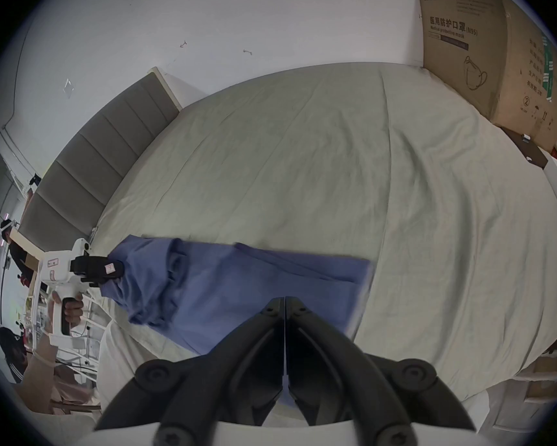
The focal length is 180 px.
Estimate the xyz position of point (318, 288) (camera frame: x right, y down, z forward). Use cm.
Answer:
(4.5, 7.3, 19.4)

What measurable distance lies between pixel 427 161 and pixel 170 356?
508mm

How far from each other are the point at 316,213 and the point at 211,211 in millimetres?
186

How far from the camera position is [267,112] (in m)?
0.470

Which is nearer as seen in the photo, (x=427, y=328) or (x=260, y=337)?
(x=260, y=337)

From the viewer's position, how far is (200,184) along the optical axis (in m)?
0.373

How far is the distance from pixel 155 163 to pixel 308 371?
29.11 inches

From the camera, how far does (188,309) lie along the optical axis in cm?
21.5

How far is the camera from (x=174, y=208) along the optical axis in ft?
1.186

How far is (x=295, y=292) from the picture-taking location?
20.1 centimetres

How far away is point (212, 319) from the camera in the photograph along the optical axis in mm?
201

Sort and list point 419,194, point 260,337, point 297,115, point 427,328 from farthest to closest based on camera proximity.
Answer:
point 297,115 > point 419,194 > point 427,328 > point 260,337

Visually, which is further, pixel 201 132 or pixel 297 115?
pixel 201 132

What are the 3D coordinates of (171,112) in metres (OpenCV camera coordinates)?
(-0.688, -0.706, 0.911)

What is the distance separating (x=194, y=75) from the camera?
2.657 feet

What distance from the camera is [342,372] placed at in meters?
0.044

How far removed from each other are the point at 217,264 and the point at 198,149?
39.0 cm

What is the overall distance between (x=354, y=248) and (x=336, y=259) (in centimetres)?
2.6

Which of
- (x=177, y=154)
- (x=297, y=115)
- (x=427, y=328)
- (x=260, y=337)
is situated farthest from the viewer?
(x=177, y=154)

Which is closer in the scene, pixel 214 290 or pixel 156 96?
pixel 214 290

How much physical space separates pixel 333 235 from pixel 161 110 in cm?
121.5

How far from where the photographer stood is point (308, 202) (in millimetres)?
263

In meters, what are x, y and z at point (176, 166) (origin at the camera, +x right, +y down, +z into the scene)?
(-0.296, -0.164, 0.468)
